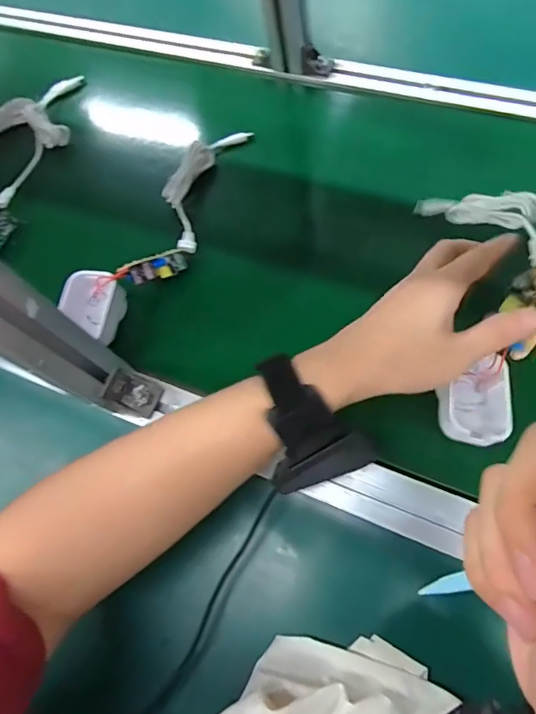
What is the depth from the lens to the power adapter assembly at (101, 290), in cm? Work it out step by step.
Opposite edges: (253, 135), (78, 327)
Physical span parallel to the image plane ≈ 25.9 cm
Span in the image = √((253 - 78)² + (327 - 135)²) = 260 px
Focal length ≈ 450 px
Distance = focal length · physical span / span in the image = 450 · 25.9 / 260 = 44.8 cm
